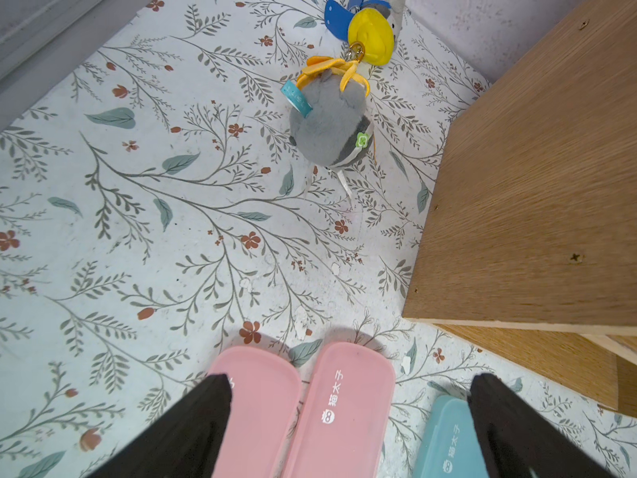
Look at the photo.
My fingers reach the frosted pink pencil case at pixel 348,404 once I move 0.3 inches to the left, 5.1 inches down and 3.1 inches forward.
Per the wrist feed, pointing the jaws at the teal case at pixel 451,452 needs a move down.
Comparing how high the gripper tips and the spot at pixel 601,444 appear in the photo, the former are higher.
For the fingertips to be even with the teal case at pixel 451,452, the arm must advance 3.0 inches.
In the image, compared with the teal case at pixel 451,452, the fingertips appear higher.
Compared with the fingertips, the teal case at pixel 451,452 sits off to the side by 3.5 inches to the right.
